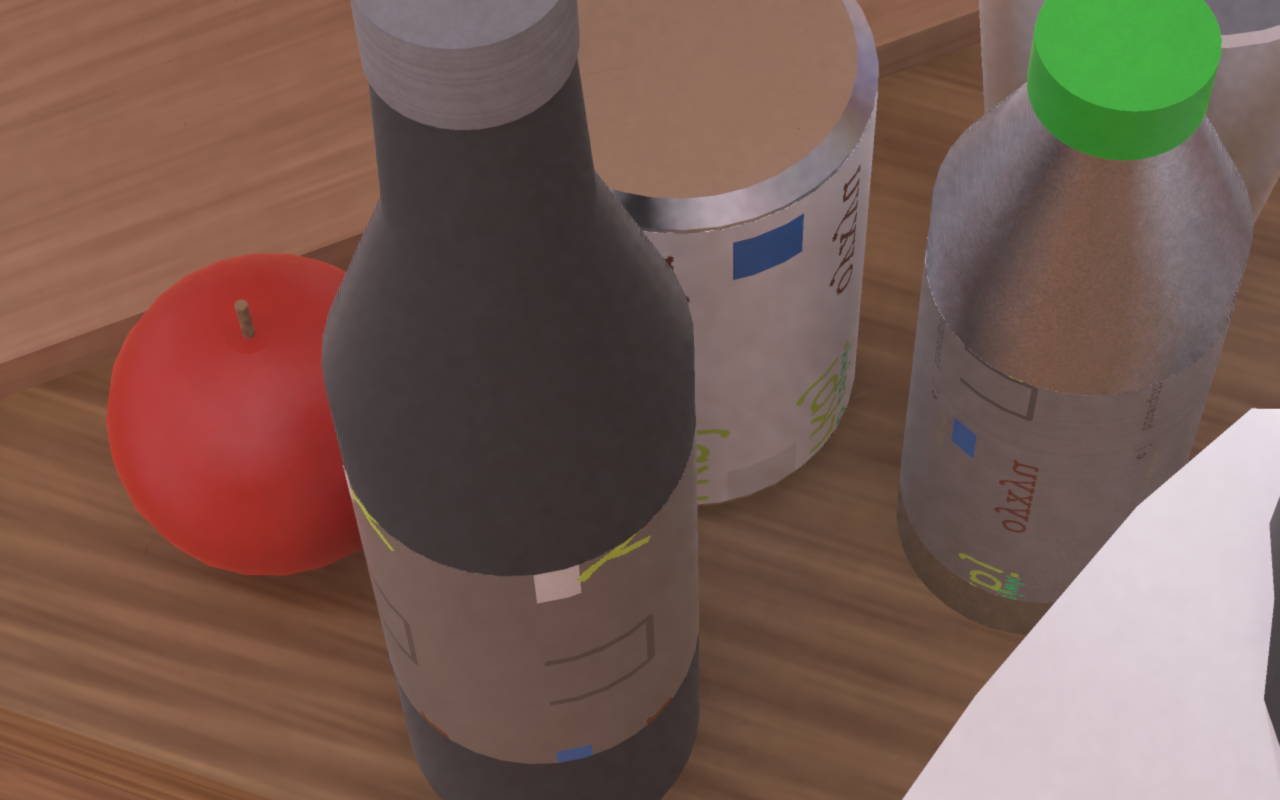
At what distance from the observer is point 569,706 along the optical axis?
1.551 feet

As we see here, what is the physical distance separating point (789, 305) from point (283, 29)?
6.90 inches

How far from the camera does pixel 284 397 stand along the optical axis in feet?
1.685

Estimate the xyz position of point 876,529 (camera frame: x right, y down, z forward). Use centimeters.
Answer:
(5.0, 2.8, 56.2)

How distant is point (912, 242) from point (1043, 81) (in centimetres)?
17.4

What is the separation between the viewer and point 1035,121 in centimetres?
44.1

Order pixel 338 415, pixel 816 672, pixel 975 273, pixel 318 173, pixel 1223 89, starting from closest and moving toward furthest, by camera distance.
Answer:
pixel 338 415 → pixel 975 273 → pixel 1223 89 → pixel 816 672 → pixel 318 173

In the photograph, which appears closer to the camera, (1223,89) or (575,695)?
(575,695)

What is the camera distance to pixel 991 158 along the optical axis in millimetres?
452

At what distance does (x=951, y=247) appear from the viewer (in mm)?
462

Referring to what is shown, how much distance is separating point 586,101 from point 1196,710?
32.0 cm

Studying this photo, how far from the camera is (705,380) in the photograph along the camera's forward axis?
518mm

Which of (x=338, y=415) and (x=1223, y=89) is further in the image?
(x=1223, y=89)

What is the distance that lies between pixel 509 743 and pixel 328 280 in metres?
0.106

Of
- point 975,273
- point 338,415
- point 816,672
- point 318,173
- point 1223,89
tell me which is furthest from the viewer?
point 318,173

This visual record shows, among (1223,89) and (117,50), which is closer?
(1223,89)

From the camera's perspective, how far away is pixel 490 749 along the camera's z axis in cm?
49.0

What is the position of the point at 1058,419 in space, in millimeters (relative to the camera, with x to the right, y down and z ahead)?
(75, 4, 475)

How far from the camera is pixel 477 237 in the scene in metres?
0.372

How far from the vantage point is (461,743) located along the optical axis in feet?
1.621

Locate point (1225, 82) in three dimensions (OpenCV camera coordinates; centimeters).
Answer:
(11.1, -6.0, 50.2)

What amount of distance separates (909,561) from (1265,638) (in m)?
0.378

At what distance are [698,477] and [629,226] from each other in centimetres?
15.3
